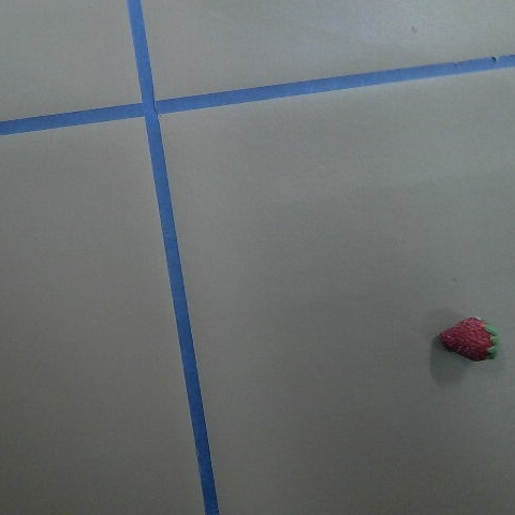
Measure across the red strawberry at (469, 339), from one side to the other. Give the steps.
Physical size ≈ 2.9 cm
Edge pixels: (462, 355), (480, 318)
Apparent size = √((480 - 462)² + (355 - 318)²) = 41 px
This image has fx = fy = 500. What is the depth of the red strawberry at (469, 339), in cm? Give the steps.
Depth = focal length · physical size / apparent size = 500 · 2.9 / 41 = 35.4 cm
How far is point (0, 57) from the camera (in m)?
0.356
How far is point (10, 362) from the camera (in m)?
0.355
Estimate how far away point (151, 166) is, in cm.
36.2
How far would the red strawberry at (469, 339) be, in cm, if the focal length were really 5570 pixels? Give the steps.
Depth = focal length · physical size / apparent size = 5570 · 2.9 / 41 = 394.0 cm
